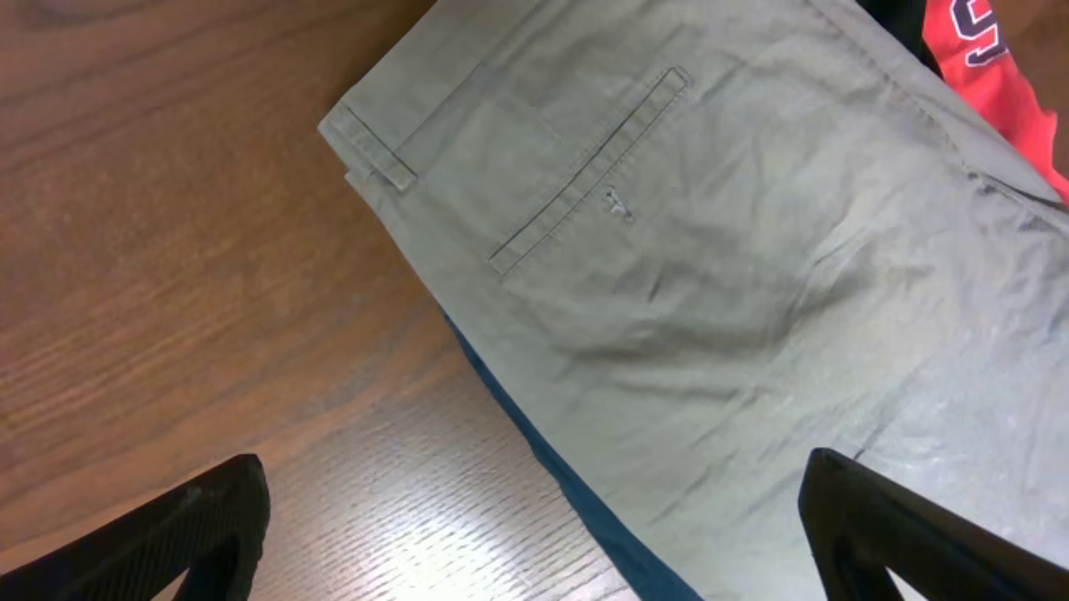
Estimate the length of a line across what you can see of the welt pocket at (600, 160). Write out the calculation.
Physical span: about 13.7 cm
Edges: (496, 270), (684, 73)
Apparent span = sqrt((684 - 496)^2 + (270 - 73)^2) = 272 px
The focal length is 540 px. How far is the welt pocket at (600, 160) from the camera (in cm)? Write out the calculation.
Distance from the camera = focal length * physical span / apparent span = 540 * 13.7 / 272 = 27.2 cm
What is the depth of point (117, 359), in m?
0.277
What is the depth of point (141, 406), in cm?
28.0
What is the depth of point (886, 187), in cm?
27.8
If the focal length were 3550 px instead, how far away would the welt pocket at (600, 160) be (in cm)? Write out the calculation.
Distance from the camera = focal length * physical span / apparent span = 3550 * 13.7 / 272 = 178.8 cm
